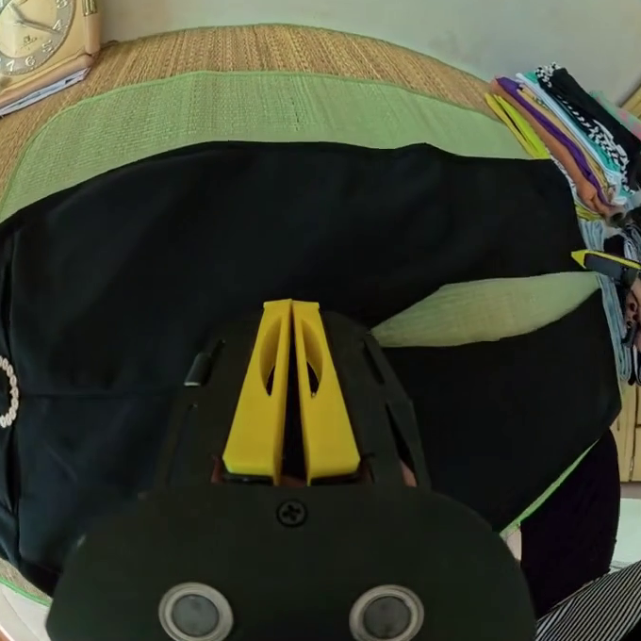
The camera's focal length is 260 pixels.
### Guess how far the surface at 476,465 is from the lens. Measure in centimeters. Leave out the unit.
25.1

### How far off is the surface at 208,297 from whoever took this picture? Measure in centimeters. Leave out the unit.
22.3

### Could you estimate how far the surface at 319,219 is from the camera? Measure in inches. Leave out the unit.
10.7

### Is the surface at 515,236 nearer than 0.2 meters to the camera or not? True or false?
False

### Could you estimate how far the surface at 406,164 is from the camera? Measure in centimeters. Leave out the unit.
32.4

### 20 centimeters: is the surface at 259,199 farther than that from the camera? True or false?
True

